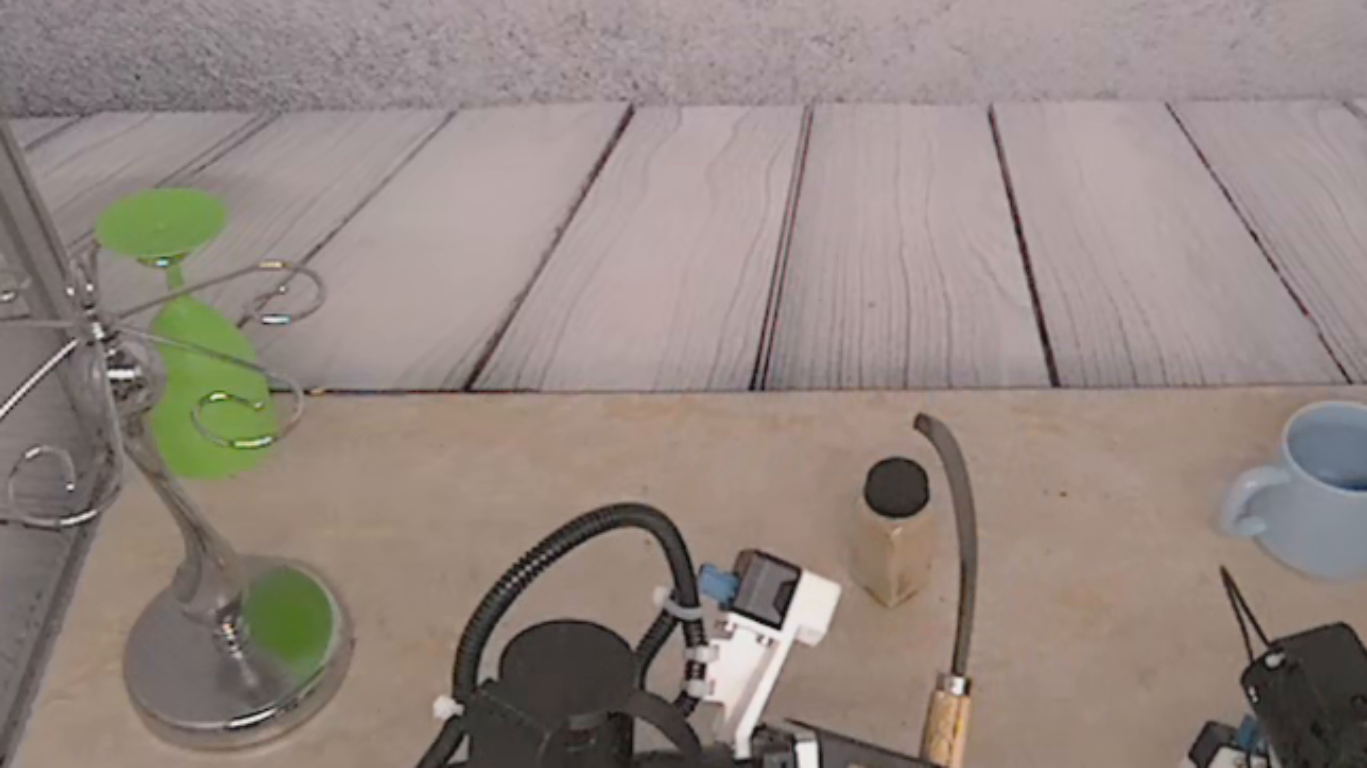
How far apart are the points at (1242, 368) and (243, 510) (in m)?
0.771
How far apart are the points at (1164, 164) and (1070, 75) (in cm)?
10.3
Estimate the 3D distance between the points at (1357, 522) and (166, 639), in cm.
82.0
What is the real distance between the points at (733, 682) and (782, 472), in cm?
48.8
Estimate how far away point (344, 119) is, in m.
1.090
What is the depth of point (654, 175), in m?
1.120
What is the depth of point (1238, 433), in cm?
123.1
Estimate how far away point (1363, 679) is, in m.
0.779
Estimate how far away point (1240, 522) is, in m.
1.114
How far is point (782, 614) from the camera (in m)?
0.716
